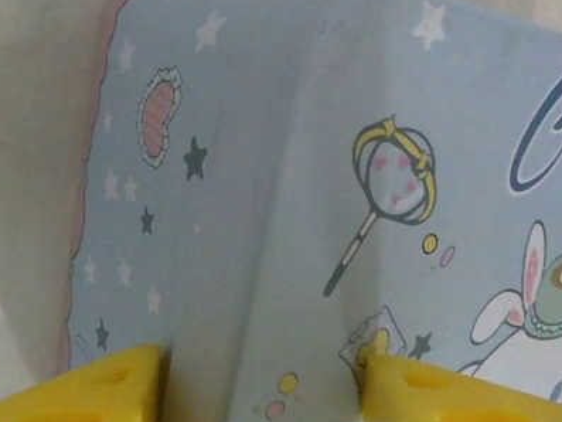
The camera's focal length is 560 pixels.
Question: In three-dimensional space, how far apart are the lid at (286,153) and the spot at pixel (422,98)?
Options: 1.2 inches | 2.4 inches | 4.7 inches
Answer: 1.2 inches

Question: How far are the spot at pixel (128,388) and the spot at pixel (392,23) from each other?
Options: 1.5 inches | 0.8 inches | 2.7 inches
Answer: 2.7 inches

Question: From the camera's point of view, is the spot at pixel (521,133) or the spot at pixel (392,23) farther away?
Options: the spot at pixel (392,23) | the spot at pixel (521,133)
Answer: the spot at pixel (521,133)

